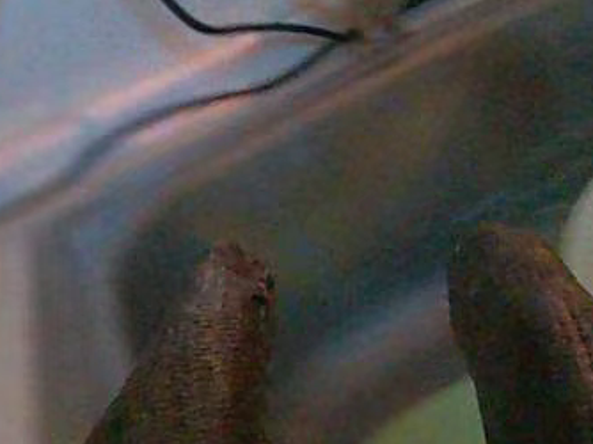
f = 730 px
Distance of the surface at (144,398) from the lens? Roughly 0.068 m from the viewpoint.
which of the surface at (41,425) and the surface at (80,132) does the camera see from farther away The surface at (80,132), it's more distant.
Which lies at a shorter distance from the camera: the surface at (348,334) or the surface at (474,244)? The surface at (474,244) is closer.
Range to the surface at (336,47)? 0.515 m, roughly.
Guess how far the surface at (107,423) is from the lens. It's 0.068 m away.
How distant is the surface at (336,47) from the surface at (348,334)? 0.205 m
